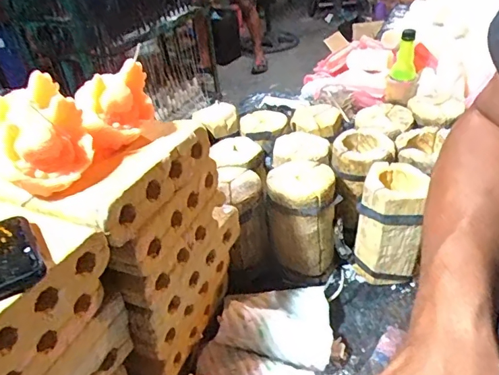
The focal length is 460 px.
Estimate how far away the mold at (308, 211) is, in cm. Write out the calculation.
Opposite edges: (302, 160), (307, 276)
True span: about 16.8 cm
Span in the image = sqrt((307 - 302)^2 + (276 - 160)^2) = 116 px
Depth = focal length * true span / span in the image = 460 * 16.8 / 116 = 66.6 cm
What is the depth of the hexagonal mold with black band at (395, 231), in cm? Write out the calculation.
Opposite edges: (398, 162), (380, 285)
True span: about 17.3 cm
Span in the image = sqrt((398 - 380)^2 + (285 - 162)^2) = 124 px
Depth = focal length * true span / span in the image = 460 * 17.3 / 124 = 64.2 cm
